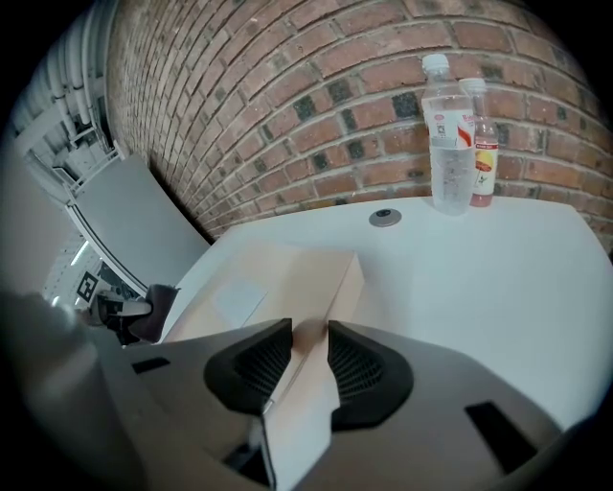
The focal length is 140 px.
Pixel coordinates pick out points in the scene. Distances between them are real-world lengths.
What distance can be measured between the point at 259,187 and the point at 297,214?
162 mm

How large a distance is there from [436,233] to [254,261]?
10.22 inches

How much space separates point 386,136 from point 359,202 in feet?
0.497

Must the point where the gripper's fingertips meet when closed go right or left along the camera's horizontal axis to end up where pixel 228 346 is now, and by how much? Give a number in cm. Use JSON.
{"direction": "left", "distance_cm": 3.3}

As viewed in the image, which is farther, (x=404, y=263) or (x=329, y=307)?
(x=404, y=263)

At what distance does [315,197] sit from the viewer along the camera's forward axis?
15.04 inches

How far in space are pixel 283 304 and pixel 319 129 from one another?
32.4 cm

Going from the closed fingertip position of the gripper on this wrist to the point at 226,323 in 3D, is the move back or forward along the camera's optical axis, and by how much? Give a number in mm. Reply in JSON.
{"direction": "forward", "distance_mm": 26}

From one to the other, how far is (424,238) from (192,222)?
133.3 cm

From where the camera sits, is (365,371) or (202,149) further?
(202,149)

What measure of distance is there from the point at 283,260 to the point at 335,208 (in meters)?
0.241

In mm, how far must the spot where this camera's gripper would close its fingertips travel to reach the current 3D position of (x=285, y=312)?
21

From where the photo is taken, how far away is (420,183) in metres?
0.237

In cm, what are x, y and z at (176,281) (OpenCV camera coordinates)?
(-85.5, 20.9, 73.2)

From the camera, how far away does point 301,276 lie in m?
0.138

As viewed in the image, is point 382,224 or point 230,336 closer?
point 230,336

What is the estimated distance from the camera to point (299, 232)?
0.345 meters

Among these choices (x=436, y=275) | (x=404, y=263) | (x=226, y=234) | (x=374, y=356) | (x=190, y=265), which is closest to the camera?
(x=374, y=356)

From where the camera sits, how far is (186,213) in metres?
0.903

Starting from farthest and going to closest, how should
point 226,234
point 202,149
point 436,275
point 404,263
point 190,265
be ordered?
point 190,265 → point 226,234 → point 202,149 → point 404,263 → point 436,275

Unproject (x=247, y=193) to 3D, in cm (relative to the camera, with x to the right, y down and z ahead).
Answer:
(-22.2, -20.3, 48.2)

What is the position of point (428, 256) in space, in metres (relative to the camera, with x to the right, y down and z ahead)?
(0.156, 0.010, 0.157)

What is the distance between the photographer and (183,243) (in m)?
0.775

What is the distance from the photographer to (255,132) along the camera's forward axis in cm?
29.8

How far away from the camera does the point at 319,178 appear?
13.23 inches

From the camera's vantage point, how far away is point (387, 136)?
0.679 feet

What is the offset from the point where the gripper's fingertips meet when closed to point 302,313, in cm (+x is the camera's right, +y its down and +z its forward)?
(0.1, 0.2, 1.1)
